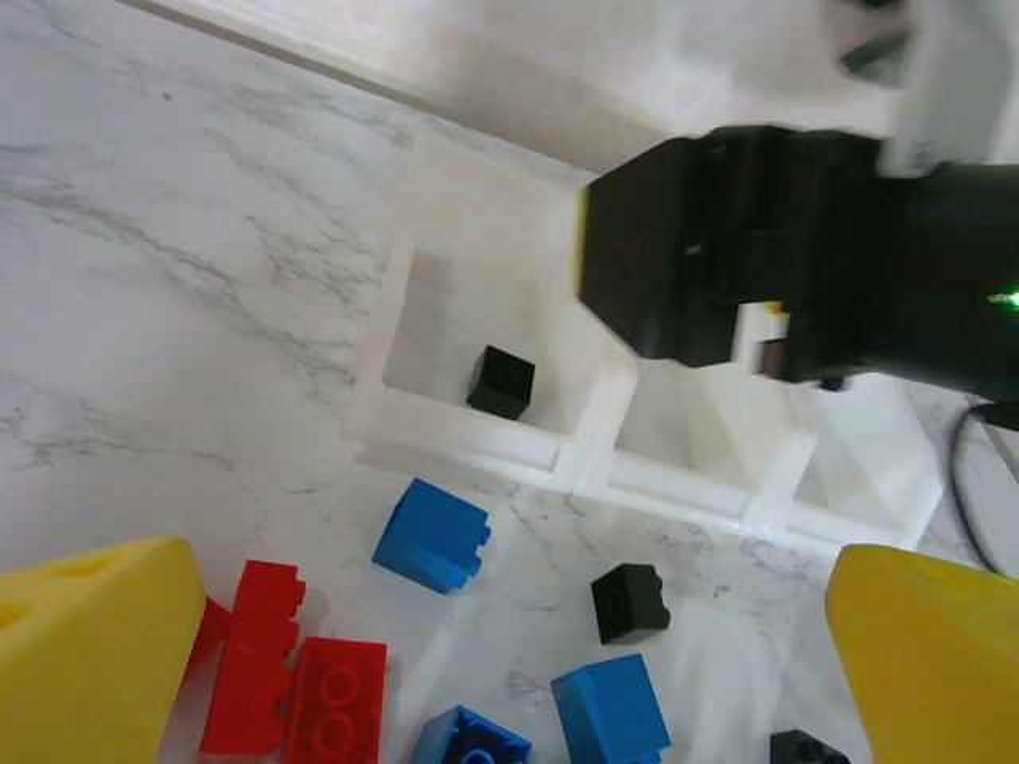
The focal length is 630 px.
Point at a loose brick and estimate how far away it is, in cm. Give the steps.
Location: (303, 685)
Edge pixels: (292, 699), (382, 708)
Span in pixels = √((382 − 292)² + (708 − 699)²) = 90 px
Actual span ≈ 3.3 cm
Distance from the camera = focal length × actual span / span in pixels = 630 × 3.3 / 90 = 23.1 cm
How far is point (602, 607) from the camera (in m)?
0.31
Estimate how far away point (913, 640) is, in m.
0.08
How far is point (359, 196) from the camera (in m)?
0.42
